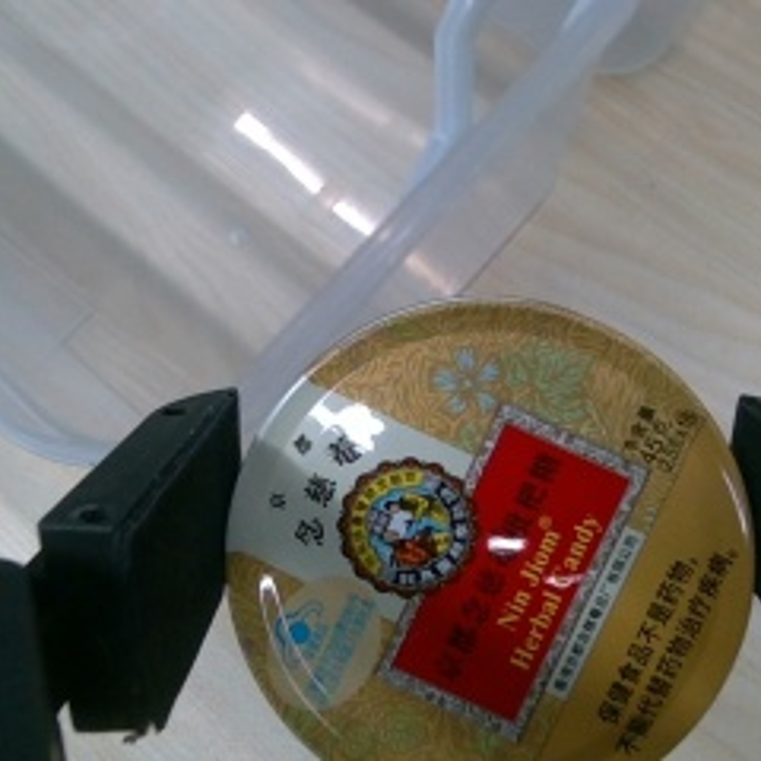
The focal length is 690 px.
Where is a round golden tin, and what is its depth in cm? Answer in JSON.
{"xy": [493, 531], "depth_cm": 7.6}
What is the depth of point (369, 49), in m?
0.265
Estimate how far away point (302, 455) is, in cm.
7.8
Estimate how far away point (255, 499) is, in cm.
7.8
